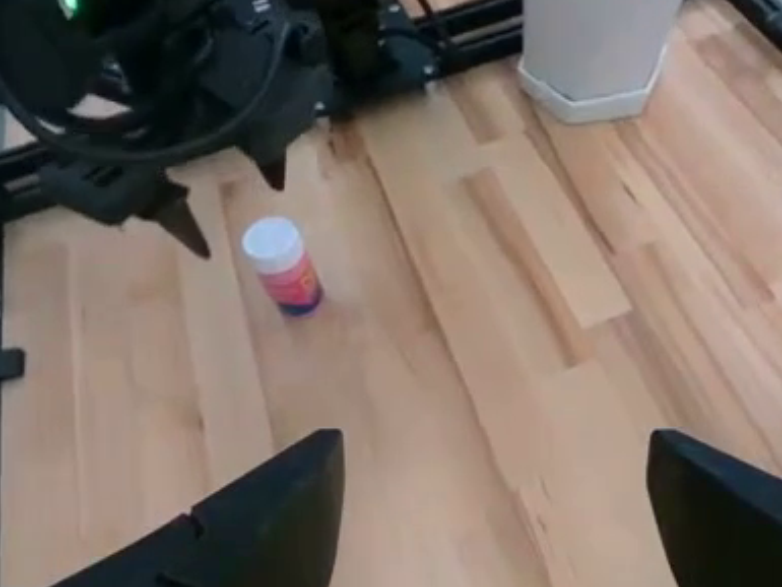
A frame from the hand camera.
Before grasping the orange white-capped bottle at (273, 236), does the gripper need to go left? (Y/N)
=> Y
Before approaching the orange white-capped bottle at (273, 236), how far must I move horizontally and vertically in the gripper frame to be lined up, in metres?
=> Go 0.127 m left and 0.034 m down.
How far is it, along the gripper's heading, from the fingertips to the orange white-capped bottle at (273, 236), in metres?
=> 0.353 m or so.
